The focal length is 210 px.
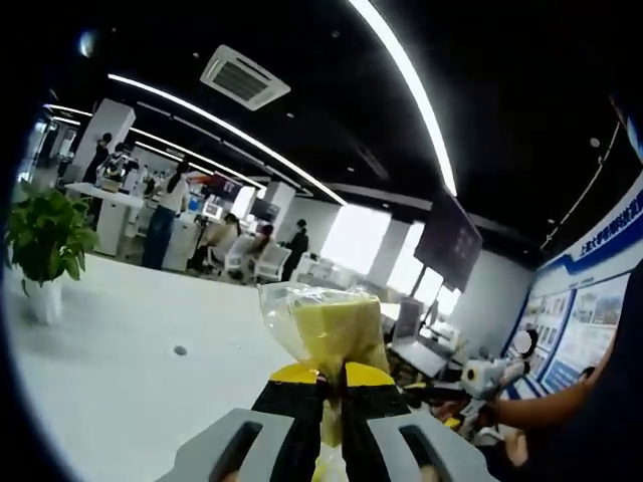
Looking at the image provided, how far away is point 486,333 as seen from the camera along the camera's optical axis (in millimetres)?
3112

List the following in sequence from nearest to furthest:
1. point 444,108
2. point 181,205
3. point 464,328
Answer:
point 444,108, point 181,205, point 464,328

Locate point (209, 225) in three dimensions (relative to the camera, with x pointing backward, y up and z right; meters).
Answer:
(-2.753, 0.534, -1.844)

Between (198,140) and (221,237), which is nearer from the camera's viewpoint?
(221,237)

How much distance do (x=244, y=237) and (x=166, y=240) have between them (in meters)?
1.102

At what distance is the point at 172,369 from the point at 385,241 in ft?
15.893

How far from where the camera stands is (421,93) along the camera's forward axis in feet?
3.557

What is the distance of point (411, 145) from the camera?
7.730ft

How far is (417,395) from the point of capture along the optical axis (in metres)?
0.366

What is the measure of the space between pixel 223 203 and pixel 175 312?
3.048m

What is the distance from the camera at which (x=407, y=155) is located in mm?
2623

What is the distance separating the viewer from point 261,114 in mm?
2648

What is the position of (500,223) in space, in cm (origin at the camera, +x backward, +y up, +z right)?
(-262.4, 61.6, 273.0)

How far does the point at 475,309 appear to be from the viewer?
3362mm

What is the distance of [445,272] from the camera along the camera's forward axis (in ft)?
2.952

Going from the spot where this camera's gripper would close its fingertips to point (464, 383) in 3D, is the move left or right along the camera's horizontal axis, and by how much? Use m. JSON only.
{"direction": "right", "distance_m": 0.268}

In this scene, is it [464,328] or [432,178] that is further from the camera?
[464,328]

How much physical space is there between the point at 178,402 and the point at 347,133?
10.558 feet

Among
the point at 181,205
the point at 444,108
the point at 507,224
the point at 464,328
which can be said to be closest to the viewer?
the point at 444,108

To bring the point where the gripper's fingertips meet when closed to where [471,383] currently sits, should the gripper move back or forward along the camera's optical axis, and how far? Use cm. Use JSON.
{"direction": "forward", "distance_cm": 17.2}

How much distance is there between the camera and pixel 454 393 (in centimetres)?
32.2

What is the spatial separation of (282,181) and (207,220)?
325.6 centimetres

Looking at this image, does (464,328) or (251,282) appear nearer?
(251,282)

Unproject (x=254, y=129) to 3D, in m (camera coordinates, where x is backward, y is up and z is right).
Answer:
(-3.172, 2.441, -1.448)

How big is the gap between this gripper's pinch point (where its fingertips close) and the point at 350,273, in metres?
4.980

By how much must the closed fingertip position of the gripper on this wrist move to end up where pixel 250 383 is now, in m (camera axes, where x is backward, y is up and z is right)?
(-0.344, -0.274, -0.217)

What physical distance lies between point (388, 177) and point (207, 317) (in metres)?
3.656
